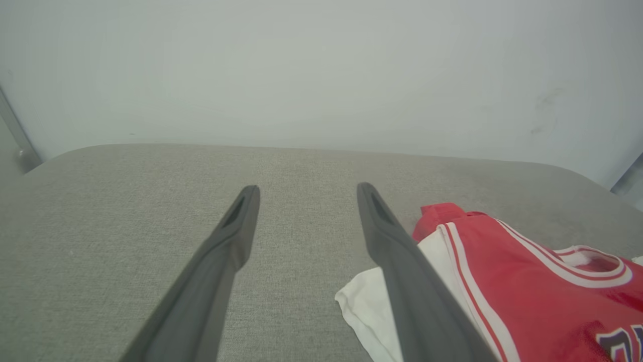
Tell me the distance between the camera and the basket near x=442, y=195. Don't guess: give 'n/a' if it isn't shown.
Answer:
n/a
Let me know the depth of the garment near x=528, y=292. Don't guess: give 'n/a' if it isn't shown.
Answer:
7.9 inches
